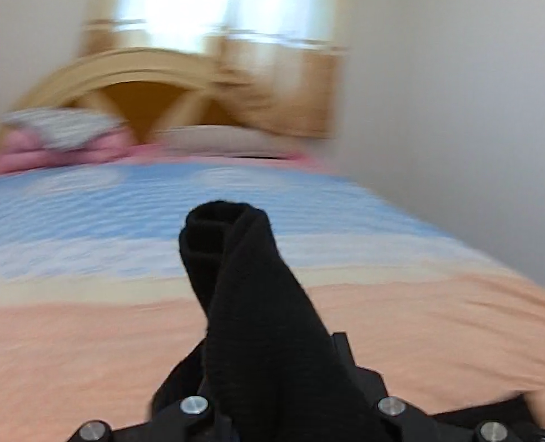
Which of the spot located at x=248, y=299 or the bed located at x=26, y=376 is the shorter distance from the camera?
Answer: the spot located at x=248, y=299
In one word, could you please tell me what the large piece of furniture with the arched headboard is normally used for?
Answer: Sleeping
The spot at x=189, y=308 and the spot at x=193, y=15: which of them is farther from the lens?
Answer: the spot at x=193, y=15
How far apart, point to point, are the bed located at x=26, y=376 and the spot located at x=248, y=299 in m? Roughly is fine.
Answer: 0.3 m
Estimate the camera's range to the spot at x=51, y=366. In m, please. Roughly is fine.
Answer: 0.3 m
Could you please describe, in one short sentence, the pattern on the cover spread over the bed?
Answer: It has wide bands of blue, white, cream and peach.
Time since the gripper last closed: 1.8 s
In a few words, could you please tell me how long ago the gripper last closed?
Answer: 1.8 s ago
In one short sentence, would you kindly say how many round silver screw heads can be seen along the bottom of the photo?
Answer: There are four round silver screw heads.
